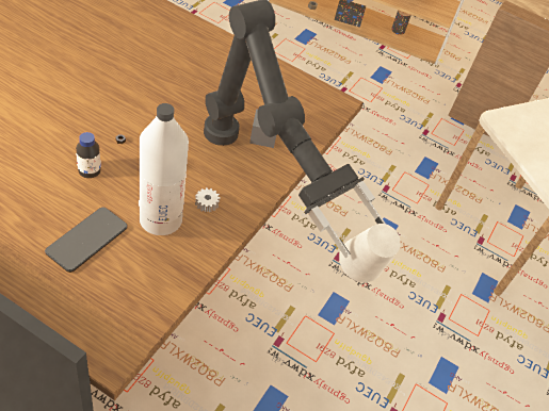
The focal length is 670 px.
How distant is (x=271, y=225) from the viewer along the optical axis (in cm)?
229.2

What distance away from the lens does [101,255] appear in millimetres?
1331

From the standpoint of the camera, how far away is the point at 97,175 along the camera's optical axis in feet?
4.76

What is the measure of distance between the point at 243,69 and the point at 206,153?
246mm

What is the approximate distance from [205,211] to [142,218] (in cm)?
13.8

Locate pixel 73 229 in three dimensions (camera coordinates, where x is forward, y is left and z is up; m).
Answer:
(1.348, 0.400, -0.047)

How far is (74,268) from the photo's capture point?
1.29m

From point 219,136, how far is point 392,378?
3.093ft

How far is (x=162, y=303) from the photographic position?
1283mm

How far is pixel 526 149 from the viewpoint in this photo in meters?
2.04

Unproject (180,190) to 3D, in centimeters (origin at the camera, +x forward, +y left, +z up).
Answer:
(130.1, 18.1, 3.0)

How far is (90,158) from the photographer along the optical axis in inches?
55.09

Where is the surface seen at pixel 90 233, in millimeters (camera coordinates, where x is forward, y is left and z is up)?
(1348, 367, -56)

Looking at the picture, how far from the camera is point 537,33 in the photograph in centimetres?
236.7

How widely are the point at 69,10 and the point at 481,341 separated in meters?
1.57

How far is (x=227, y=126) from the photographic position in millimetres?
1540

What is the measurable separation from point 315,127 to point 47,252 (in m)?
0.70
